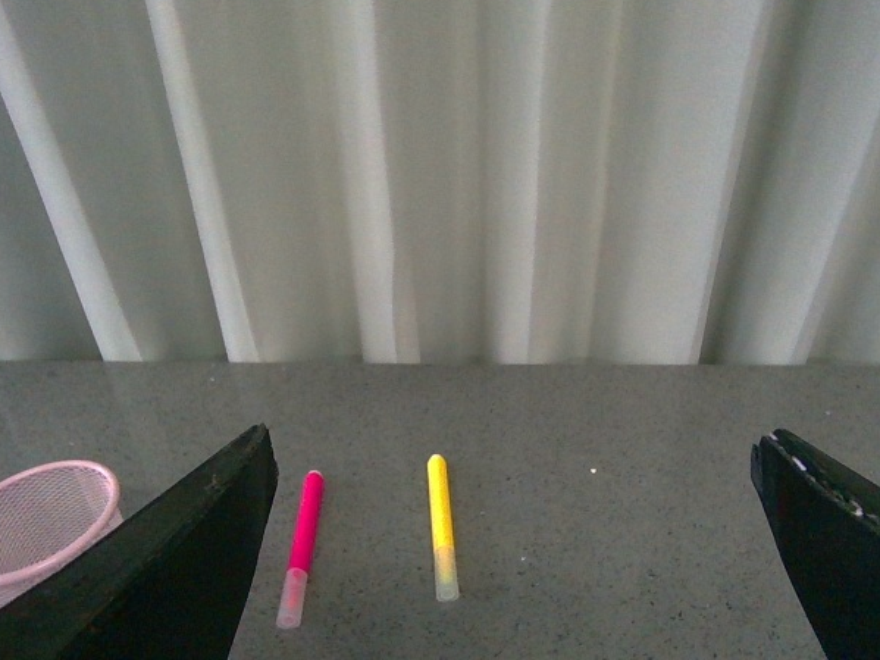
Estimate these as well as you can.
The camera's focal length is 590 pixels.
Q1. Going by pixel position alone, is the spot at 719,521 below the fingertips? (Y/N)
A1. Y.

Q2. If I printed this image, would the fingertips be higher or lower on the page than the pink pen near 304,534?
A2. Higher.

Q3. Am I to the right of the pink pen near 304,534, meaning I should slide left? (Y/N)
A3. Y.

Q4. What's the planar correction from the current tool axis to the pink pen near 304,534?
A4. Left by 123 mm, down by 291 mm.

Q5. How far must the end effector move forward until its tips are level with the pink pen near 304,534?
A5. 218 mm.

